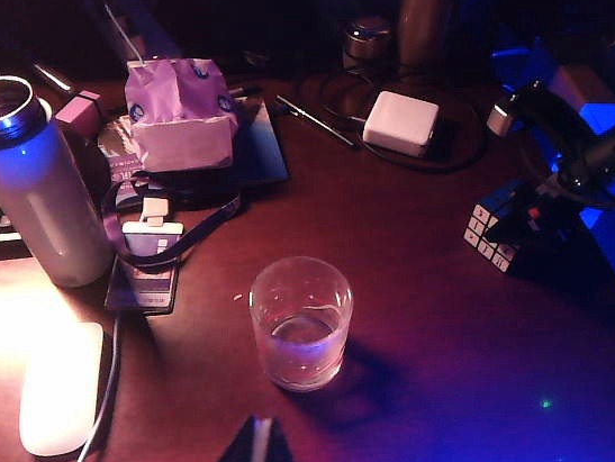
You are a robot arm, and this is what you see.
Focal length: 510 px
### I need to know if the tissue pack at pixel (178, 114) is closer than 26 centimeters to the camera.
no

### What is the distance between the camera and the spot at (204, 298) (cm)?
~49.2 centimeters

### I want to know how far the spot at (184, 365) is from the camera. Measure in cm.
~44.9 centimeters

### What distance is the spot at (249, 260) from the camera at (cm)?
~52.1 centimeters

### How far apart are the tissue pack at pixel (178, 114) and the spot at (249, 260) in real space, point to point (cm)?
~16.6 centimeters

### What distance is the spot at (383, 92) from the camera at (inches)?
~25.6 inches

